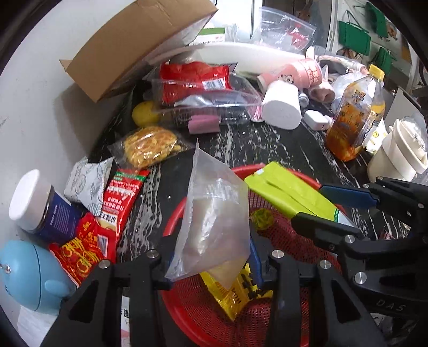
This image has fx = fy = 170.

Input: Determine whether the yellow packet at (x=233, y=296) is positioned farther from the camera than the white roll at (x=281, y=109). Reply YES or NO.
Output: NO
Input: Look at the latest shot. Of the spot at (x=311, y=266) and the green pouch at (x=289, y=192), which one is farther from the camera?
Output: The green pouch at (x=289, y=192)
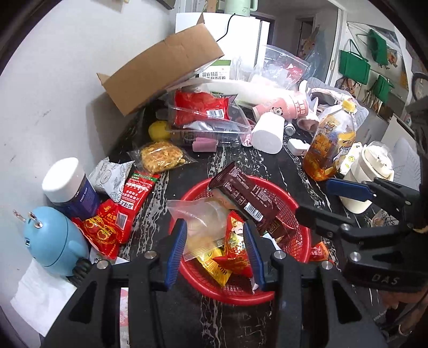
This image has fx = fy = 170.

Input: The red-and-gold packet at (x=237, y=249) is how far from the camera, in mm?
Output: Approx. 156 millimeters
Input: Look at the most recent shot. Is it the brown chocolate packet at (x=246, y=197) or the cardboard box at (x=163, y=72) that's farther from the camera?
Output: The cardboard box
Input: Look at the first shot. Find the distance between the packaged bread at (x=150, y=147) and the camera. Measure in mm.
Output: Approx. 227 millimeters
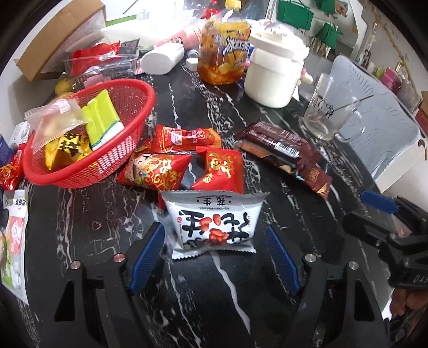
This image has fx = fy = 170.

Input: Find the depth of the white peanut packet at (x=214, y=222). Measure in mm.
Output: Approx. 113 millimeters
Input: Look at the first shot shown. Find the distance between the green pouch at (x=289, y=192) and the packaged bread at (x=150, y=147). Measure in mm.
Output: Approx. 195 millimeters
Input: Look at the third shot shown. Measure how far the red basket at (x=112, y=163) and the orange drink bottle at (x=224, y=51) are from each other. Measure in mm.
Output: Approx. 271 millimeters
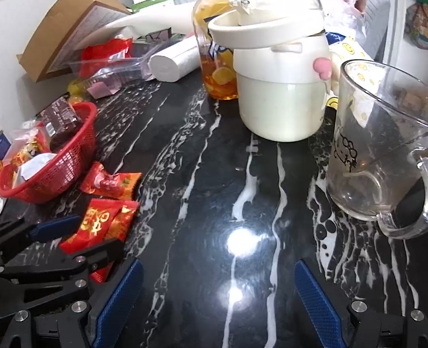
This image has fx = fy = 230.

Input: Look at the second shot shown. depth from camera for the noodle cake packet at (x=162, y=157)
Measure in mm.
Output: Approx. 312 millimeters
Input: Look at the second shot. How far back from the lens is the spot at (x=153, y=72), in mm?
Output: Approx. 236 millimeters
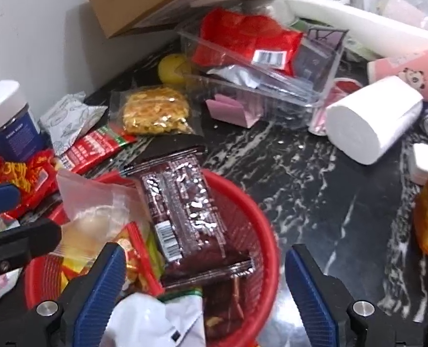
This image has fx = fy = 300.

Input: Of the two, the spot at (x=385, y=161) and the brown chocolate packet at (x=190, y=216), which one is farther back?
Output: The spot at (x=385, y=161)
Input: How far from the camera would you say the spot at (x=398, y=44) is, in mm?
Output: Approx. 353 millimeters
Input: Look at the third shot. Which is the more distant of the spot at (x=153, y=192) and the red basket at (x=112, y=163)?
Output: The spot at (x=153, y=192)
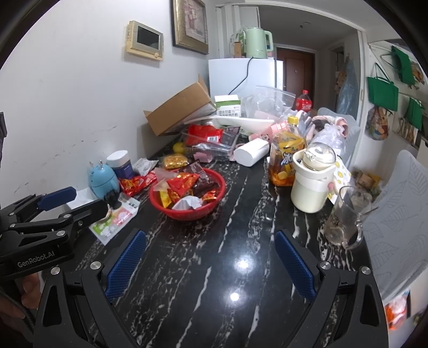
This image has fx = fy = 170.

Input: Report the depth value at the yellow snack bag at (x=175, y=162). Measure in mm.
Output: Approx. 558 millimeters
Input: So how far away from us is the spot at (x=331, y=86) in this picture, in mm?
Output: Approx. 2037 millimeters
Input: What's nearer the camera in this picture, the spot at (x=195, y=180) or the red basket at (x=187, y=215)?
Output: The red basket at (x=187, y=215)
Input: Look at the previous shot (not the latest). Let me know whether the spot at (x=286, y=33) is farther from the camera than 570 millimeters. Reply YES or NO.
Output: NO
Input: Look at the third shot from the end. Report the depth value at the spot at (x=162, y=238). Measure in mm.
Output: Approx. 178 millimeters
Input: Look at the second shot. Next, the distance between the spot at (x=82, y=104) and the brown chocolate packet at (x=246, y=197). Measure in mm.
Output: Approx. 356 millimeters
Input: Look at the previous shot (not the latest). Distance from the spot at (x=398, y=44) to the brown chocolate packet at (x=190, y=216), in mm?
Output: Approx. 395 millimeters
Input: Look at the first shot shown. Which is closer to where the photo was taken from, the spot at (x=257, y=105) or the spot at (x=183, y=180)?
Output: The spot at (x=183, y=180)
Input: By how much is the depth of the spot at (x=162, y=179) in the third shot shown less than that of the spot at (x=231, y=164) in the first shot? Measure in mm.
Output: 112 millimeters
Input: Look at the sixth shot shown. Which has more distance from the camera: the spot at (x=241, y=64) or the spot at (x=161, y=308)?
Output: The spot at (x=241, y=64)
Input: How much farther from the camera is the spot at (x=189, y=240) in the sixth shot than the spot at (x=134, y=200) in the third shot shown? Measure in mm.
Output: 178 millimeters
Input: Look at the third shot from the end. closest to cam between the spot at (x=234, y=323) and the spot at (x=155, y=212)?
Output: The spot at (x=234, y=323)
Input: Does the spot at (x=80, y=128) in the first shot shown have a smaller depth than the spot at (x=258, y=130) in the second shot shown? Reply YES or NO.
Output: YES
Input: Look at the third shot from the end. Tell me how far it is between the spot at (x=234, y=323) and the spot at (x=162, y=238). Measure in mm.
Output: Approx. 90 millimeters
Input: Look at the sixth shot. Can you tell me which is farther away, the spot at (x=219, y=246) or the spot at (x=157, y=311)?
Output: The spot at (x=219, y=246)
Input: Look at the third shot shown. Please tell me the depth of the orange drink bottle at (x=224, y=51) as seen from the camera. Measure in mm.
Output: Approx. 232 millimeters
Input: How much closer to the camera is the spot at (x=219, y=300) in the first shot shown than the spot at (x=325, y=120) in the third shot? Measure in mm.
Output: 112 millimeters
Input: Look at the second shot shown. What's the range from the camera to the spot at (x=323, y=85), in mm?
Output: Approx. 595 millimeters
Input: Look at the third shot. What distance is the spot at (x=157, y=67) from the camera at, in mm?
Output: Approx. 298 millimeters
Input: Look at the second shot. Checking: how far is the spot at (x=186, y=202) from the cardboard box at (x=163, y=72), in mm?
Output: Approx. 237 millimeters
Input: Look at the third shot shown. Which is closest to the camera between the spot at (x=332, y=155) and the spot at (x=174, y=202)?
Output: The spot at (x=174, y=202)
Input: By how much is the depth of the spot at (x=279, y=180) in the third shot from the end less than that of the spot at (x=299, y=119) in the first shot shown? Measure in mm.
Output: 65 millimeters
